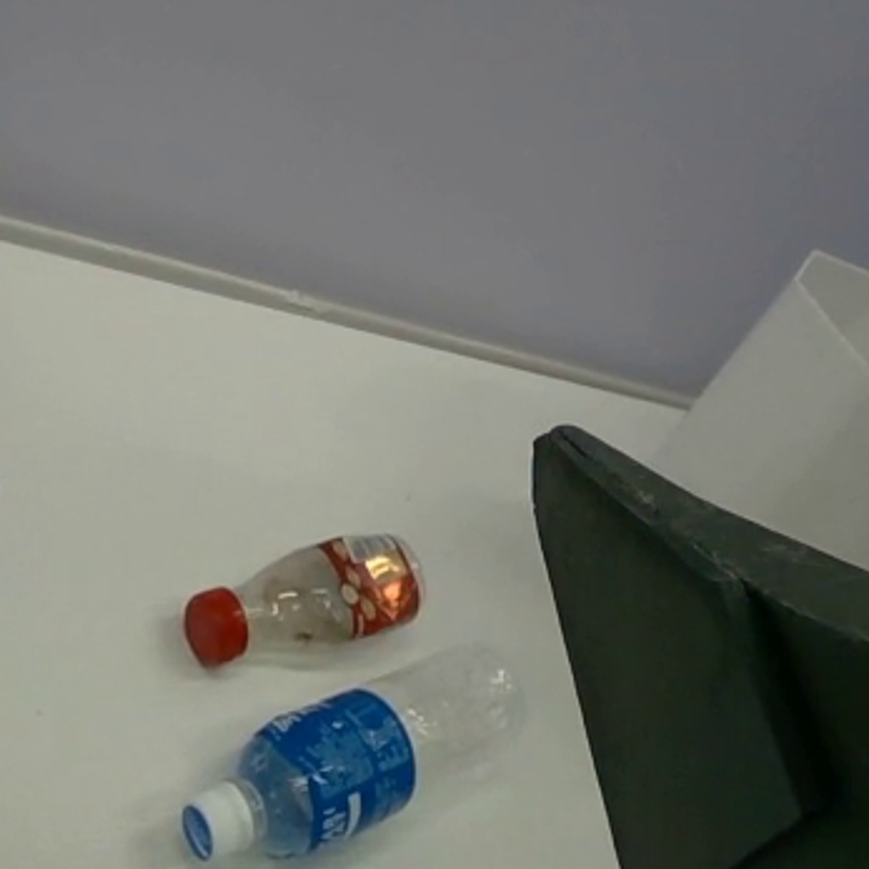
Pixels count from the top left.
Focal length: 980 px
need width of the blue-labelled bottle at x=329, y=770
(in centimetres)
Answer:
Probably around 6.1 cm.
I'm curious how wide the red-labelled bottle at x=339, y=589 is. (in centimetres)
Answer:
The red-labelled bottle at x=339, y=589: about 5.3 cm.
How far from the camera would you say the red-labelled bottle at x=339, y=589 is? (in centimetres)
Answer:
The red-labelled bottle at x=339, y=589 sits about 56.5 cm away.
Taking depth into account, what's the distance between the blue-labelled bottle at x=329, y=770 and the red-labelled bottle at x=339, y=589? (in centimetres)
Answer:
Looks like 12.3 cm.
